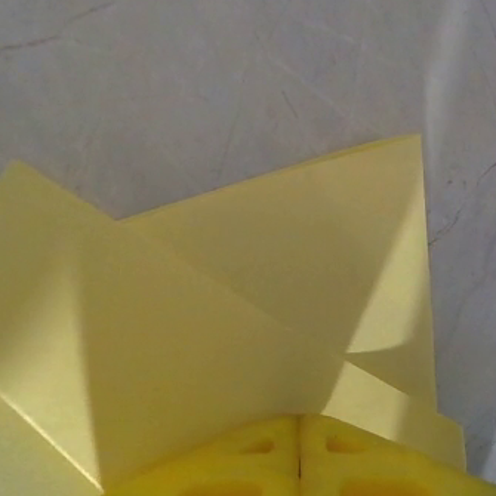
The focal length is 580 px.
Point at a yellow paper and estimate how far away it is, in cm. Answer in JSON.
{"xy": [119, 348], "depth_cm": 6.8}
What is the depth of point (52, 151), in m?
0.064
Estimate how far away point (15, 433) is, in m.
0.063
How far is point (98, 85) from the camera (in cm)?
6.7
